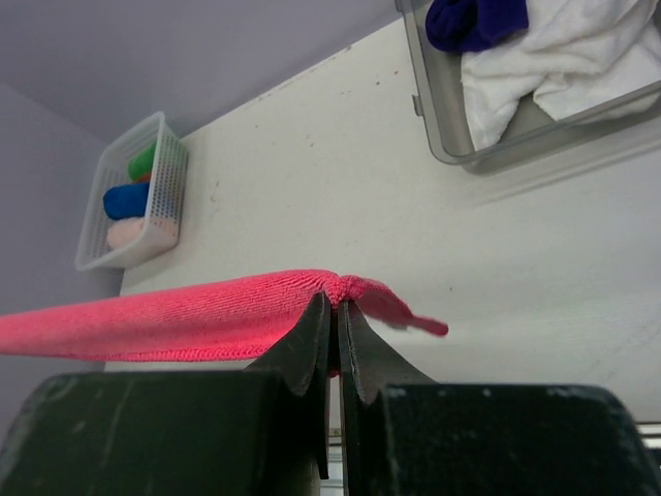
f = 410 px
(1) Please verify whether the lens is less than 150 centimetres from point <391, 134>.
Solution: Yes
(2) Looking at this photo, what's the depth of point <486, 193>?
Solution: 53.9 centimetres
(3) Distance, point <486, 193> to point <518, 226>?
Solution: 6.5 centimetres
(4) Tell me the distance from the viewpoint to point <371, 49>.
Solution: 76.1 centimetres
(5) I'm trying to tell which is farther from the camera, point <551, 239> or point <58, 297>.
Solution: Point <58, 297>
(6) Under 20 centimetres from the camera, point <518, 226>?
Solution: No
(7) Estimate depth: point <486, 127>.
Solution: 53.3 centimetres
